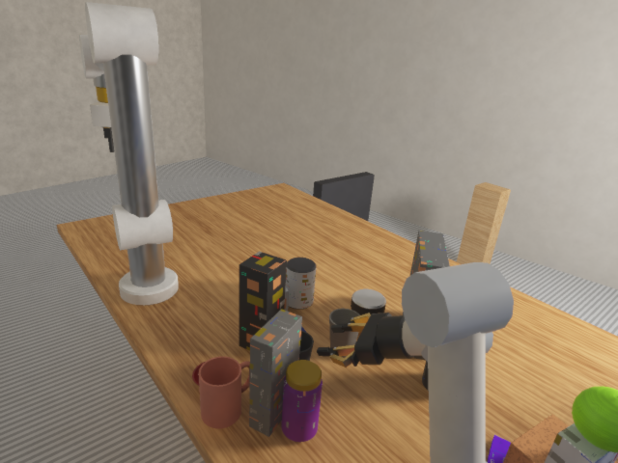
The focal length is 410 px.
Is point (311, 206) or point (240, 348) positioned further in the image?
point (311, 206)

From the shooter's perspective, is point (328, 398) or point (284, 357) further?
point (328, 398)

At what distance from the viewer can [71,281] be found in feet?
7.388

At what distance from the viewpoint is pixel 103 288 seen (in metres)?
1.040

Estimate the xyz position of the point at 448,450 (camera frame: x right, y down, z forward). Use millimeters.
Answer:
(148, 233, 440)

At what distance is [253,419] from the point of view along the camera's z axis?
685 millimetres

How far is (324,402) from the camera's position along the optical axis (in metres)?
0.756

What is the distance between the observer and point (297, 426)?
657 mm

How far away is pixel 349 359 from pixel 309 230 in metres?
0.796

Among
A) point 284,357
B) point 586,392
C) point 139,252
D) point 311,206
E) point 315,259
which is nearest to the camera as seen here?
point 586,392

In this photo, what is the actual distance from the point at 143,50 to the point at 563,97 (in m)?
2.519

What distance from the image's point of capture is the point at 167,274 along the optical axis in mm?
1057

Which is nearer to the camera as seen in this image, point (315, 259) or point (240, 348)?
point (240, 348)

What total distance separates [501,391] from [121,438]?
1237 millimetres

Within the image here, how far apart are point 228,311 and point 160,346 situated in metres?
0.180

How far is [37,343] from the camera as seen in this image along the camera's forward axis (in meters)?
1.792

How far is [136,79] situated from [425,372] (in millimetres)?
802

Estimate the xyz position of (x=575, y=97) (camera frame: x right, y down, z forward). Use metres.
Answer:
(1.560, -0.784, 2.430)

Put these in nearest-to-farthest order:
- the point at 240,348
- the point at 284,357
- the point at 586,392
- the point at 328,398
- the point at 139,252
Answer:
the point at 586,392 → the point at 284,357 → the point at 328,398 → the point at 240,348 → the point at 139,252

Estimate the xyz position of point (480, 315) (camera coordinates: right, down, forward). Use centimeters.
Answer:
(16.9, 8.3, 40.8)

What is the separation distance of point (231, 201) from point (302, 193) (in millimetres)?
321

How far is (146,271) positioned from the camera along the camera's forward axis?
98.0cm

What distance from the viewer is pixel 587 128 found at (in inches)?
95.82
